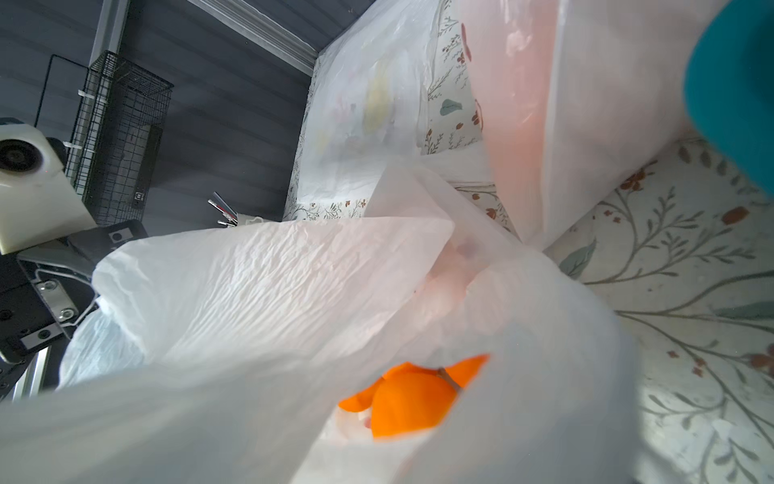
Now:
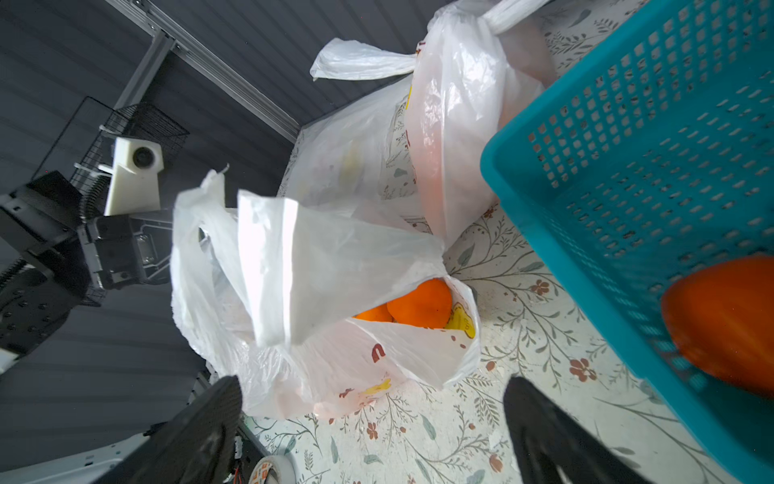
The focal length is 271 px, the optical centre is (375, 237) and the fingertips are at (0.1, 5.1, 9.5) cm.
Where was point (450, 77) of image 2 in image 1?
out of view
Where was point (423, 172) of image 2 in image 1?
[503, 114]
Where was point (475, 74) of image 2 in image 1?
out of view
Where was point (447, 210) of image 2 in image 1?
[550, 184]
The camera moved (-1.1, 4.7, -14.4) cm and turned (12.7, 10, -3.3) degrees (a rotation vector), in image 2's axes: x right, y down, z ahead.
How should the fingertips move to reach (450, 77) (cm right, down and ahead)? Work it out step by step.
Match in image 1: out of view, so can't triangulate
Depth ≈ 25.9 cm
Right of the camera ≈ 7.2 cm
Down from the camera ≈ -14.3 cm
Offset = (right, down, depth) - fingertips = (7.2, -14.3, 25.9) - (0.1, 5.1, 9.5) = (7.1, -19.4, 16.4) cm
Would the fingertips close on that exact spot? no
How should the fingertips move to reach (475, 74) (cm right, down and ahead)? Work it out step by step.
Match in image 1: out of view, so can't triangulate
Depth ≈ 24.7 cm
Right of the camera ≈ 9.2 cm
Down from the camera ≈ -13.8 cm
Offset = (right, down, depth) - fingertips = (9.2, -13.8, 24.7) - (0.1, 5.1, 9.5) = (9.1, -18.9, 15.2) cm
Would the fingertips close on that exact spot? no
